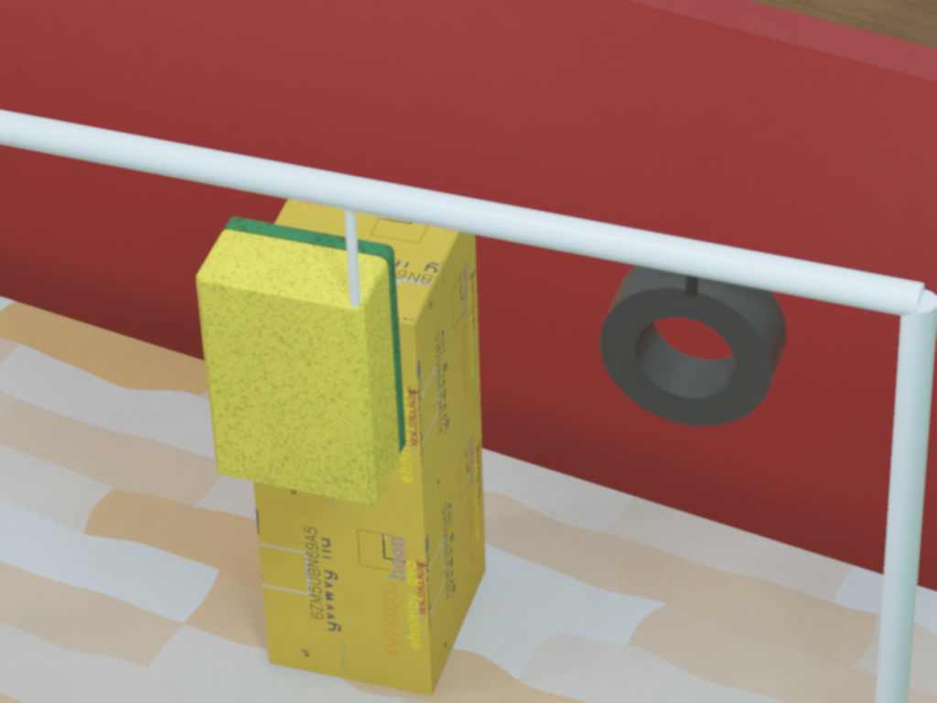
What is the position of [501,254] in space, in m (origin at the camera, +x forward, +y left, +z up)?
(1.576, -0.014, 0.042)

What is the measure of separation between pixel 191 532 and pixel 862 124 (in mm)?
318

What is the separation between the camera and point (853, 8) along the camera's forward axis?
2.98m

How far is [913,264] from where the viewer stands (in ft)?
4.83

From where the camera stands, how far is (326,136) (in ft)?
5.19

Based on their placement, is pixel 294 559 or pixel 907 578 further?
pixel 294 559

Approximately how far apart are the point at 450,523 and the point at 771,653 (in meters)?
0.14

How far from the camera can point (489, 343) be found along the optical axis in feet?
5.29

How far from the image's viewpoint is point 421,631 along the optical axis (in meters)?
1.39

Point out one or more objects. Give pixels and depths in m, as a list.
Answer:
- sponge (302, 361): 1.172 m

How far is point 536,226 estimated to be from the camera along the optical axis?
43.35 inches

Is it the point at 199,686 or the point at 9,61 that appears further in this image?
the point at 9,61

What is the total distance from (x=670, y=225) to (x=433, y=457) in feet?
0.72

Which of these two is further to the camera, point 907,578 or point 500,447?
point 500,447

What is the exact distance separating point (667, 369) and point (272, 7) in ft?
1.52

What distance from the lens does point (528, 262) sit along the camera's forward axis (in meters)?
1.57

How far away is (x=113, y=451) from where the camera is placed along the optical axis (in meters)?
1.52

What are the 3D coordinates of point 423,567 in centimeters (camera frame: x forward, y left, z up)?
(136.6, 1.7, -8.1)
